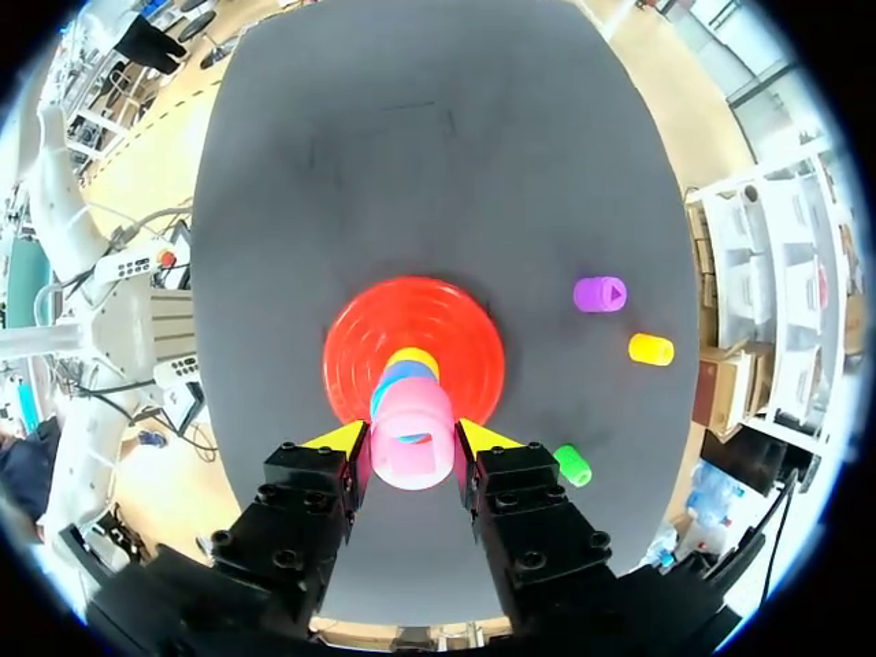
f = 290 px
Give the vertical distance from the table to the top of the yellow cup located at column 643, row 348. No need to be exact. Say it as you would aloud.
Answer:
two inches
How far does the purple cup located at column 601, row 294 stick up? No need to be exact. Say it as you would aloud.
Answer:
two inches
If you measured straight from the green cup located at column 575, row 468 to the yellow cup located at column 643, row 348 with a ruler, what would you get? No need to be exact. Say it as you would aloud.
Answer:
six inches
